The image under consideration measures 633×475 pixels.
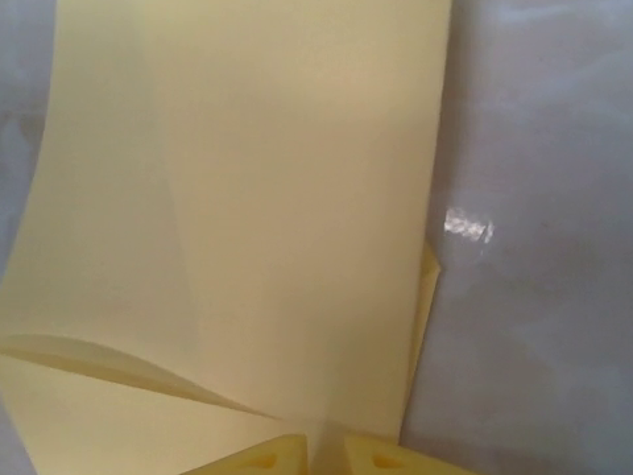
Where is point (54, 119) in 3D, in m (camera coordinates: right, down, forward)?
(-0.061, -0.027, 0.122)

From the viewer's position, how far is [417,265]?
8.5 centimetres

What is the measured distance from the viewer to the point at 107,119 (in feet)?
0.37

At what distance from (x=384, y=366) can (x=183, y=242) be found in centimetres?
4.7

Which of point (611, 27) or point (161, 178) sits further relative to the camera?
point (161, 178)

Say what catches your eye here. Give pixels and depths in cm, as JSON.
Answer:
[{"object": "folds", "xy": [286, 178], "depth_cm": 9.5}]

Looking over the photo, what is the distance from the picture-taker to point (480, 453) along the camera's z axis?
0.08 metres

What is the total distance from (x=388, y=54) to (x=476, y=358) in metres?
0.05

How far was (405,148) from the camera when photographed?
8.6 centimetres

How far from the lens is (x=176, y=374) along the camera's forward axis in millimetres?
106

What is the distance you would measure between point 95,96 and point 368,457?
9.3 cm

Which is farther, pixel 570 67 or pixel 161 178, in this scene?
pixel 161 178

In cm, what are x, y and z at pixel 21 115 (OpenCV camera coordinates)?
(-7.2, -3.0, 12.8)

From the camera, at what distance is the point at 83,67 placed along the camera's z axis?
117 mm

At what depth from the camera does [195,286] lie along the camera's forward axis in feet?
0.34

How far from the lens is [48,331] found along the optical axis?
4.86 inches

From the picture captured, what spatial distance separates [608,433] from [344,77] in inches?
2.74

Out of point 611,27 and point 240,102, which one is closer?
point 611,27
